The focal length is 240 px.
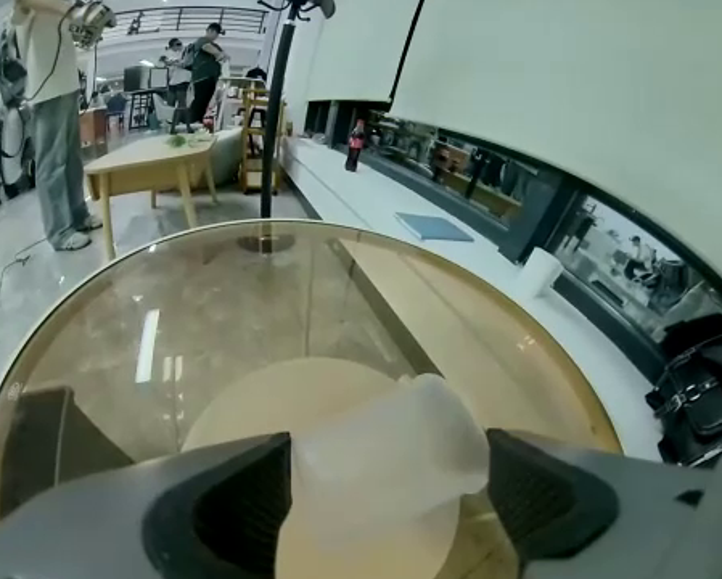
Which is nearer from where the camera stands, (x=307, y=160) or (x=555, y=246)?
(x=555, y=246)

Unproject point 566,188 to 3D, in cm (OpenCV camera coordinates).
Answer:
(53.9, -29.1, 50.1)

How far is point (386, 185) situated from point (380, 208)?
0.354 meters

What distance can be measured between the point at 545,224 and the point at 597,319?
11.84 inches

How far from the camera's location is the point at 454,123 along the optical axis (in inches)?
27.94

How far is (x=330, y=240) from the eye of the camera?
0.402m

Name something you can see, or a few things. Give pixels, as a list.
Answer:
- translucent white plastic cup [388, 446]

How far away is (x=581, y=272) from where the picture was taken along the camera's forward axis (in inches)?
23.59

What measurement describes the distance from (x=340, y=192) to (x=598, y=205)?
3.262ft

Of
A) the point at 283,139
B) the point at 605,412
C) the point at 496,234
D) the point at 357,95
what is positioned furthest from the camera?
the point at 283,139

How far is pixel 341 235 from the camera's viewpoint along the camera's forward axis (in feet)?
1.321

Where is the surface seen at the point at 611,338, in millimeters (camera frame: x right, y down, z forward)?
(636, 108, 419)

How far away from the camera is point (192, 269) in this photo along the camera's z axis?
30.8 cm

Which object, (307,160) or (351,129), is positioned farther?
(351,129)

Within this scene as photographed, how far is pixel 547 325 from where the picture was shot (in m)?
0.418

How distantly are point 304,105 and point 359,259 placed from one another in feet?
8.830

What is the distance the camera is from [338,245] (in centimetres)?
40.6

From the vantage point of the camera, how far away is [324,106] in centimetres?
222.2
